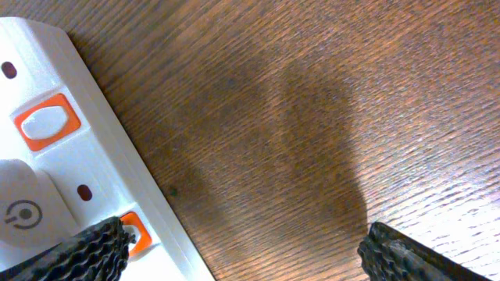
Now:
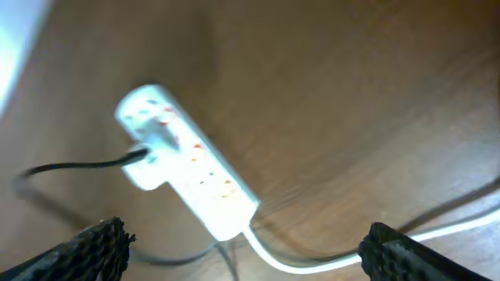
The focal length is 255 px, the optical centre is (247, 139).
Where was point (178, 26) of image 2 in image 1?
out of view
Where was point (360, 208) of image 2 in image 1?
out of view
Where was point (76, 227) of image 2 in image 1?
out of view
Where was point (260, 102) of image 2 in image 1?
[334, 137]
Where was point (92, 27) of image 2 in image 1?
out of view
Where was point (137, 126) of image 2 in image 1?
out of view
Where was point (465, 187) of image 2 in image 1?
out of view
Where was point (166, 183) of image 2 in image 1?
hidden
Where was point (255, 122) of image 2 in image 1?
[305, 185]
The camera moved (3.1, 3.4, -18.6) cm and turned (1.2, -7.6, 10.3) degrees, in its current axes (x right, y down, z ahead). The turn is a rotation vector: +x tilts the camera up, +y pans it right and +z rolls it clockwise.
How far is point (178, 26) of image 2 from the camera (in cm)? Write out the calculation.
Same point in image 1: out of view, so can't triangulate
Depth ≈ 29.4 cm
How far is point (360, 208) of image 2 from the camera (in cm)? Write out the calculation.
Same point in image 1: out of view, so can't triangulate
Depth ≈ 26.6 cm
